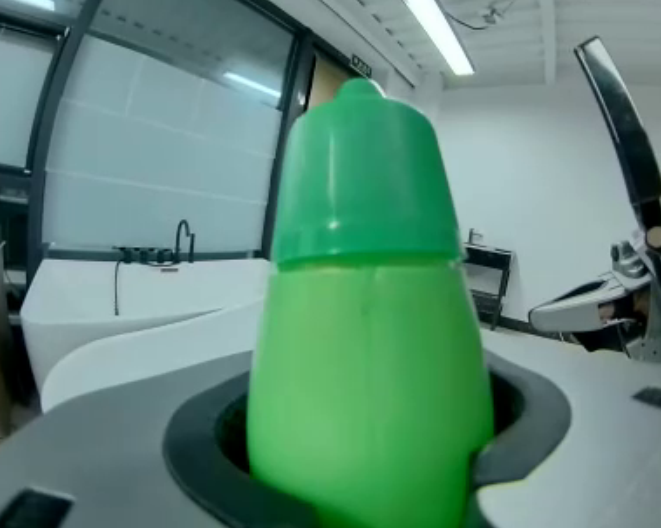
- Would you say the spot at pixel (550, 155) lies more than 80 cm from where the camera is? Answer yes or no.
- Yes.
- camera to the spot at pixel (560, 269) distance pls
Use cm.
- 197 cm.
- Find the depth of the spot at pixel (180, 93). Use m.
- 1.29 m.
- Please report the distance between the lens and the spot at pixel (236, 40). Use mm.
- 1377 mm.
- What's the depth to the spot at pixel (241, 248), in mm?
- 1974 mm.
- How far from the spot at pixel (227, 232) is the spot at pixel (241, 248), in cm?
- 18 cm.
